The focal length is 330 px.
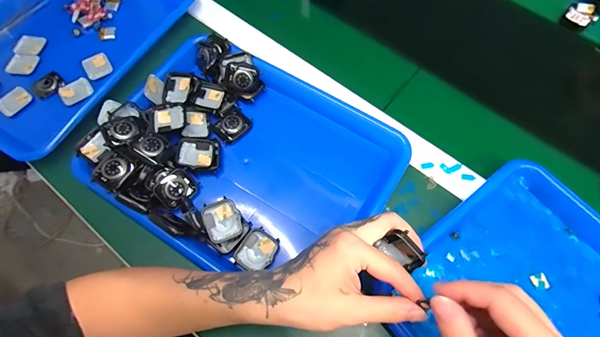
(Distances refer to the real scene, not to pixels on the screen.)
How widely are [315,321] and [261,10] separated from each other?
0.88 meters

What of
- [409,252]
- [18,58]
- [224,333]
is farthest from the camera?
[18,58]

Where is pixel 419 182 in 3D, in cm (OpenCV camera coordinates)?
(14.4, 1.7, 39.8)

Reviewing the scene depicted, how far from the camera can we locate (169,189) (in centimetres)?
37.2

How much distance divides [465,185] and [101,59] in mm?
508

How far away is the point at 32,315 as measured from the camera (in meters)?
0.28

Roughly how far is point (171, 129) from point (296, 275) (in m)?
0.24

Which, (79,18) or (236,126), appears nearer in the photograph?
(236,126)

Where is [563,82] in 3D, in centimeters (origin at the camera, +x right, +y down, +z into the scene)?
(70.6, -22.9, 88.7)

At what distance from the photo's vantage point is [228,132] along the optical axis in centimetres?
41.7

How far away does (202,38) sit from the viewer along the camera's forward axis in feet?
1.49

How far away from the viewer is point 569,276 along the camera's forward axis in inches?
13.57

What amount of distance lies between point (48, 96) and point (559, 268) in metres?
0.65

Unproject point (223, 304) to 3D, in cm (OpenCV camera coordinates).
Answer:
(-6.2, 11.0, 26.7)

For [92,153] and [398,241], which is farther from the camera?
[92,153]

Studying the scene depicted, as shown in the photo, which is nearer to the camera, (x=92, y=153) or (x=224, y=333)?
(x=224, y=333)

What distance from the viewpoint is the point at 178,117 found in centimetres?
39.9

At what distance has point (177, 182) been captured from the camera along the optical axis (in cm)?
37.7

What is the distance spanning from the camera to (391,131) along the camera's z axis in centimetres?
39.7

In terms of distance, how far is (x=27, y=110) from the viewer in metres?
0.44

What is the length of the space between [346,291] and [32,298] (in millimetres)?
278

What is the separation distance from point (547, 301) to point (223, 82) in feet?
1.45

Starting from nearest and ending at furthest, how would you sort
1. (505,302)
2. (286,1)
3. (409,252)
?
(505,302)
(409,252)
(286,1)
